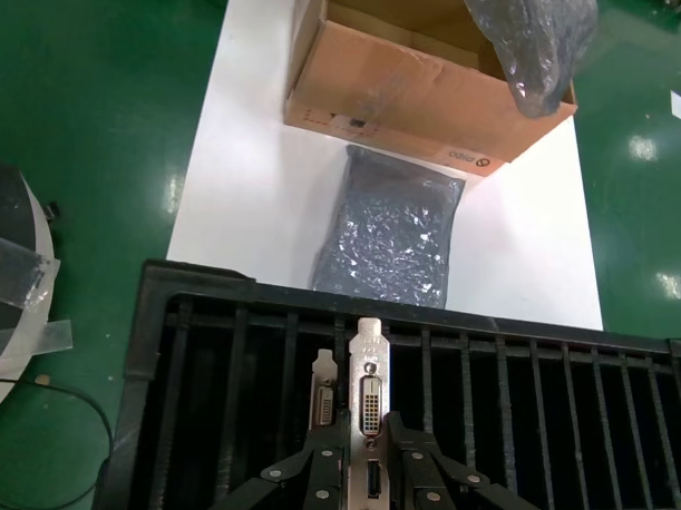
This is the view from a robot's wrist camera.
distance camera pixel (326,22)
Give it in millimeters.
409
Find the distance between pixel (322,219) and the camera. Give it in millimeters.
526
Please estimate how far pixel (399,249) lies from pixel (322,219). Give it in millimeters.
98
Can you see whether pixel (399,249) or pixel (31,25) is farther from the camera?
pixel (31,25)
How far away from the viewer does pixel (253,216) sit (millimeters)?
495
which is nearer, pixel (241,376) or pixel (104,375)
pixel (241,376)
